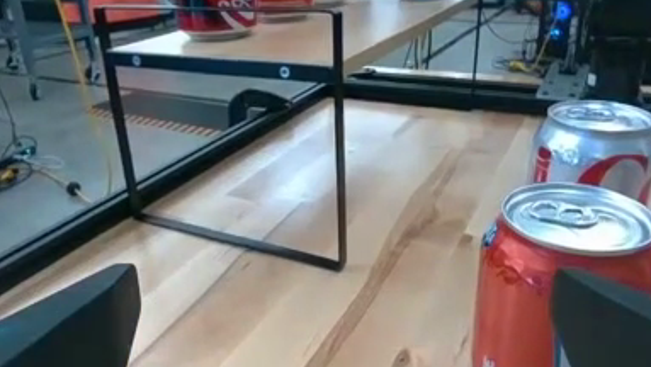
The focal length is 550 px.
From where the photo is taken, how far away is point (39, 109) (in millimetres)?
3805

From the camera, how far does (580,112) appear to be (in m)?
0.317

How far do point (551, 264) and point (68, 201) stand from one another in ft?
8.506

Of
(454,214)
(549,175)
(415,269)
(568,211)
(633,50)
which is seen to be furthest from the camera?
(633,50)

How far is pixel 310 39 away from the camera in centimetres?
41.8

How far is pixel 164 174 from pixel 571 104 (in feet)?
1.183

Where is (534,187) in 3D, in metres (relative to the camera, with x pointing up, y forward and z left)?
(-0.002, 0.230, -0.085)

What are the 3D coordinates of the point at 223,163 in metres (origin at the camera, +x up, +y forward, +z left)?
(0.021, 0.590, 0.111)

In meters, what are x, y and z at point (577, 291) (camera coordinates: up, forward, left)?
(-0.020, 0.101, -0.045)

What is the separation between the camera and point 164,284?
39.4cm

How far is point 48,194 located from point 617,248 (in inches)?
108.05

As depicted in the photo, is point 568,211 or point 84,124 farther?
point 84,124

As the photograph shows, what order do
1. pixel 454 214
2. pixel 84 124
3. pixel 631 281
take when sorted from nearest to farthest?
pixel 631 281 < pixel 454 214 < pixel 84 124

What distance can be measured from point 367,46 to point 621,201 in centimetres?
21.8

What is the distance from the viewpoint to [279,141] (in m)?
0.640

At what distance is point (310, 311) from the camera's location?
0.360m

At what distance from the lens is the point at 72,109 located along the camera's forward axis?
12.390ft

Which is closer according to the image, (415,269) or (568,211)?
(568,211)

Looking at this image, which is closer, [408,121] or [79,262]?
[79,262]

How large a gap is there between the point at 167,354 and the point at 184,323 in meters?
0.028

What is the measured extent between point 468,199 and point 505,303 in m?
0.297

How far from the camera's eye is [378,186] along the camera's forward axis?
0.529 m

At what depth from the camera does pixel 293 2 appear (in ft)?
1.643
